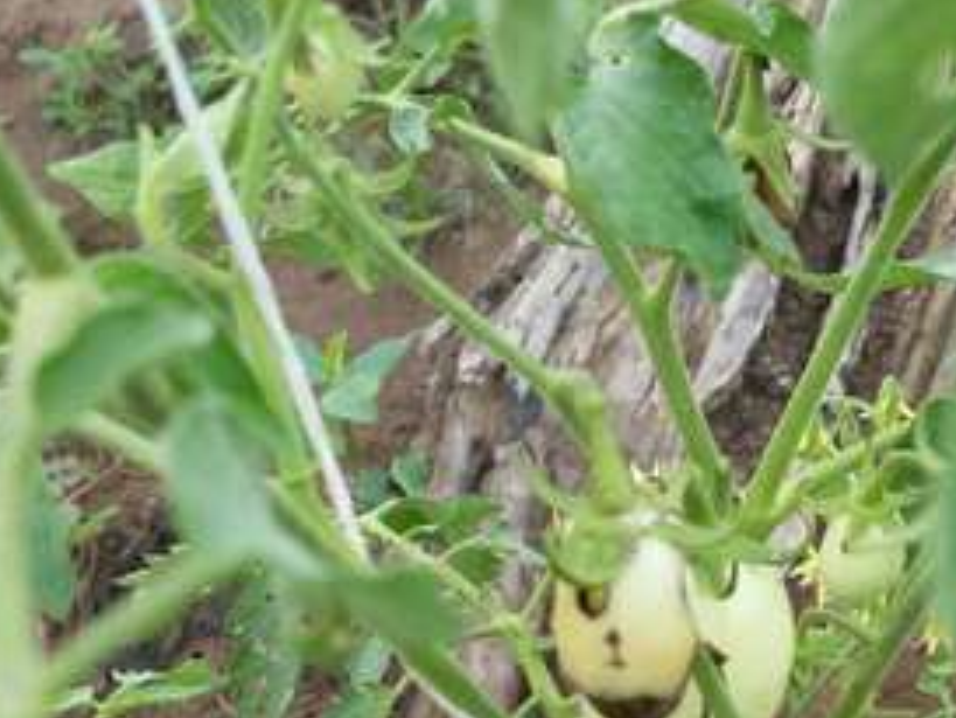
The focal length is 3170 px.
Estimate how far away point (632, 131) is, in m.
0.652
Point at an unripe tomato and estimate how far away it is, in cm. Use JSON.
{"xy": [744, 674], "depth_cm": 71.2}
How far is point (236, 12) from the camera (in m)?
0.683
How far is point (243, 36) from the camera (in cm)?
68.7
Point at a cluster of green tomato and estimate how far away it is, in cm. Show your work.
Pixel: (688, 625)
Edge pixels: (583, 702), (901, 541)
Size in the image = sqrt((901 - 583)^2 + (702 - 541)^2) = 356 px
True size ≈ 7.8 cm
Distance from the camera = focal length * true size / size in the image = 3170 * 7.8 / 356 = 69.5 cm
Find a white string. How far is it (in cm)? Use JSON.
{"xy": [260, 271], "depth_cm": 66.5}
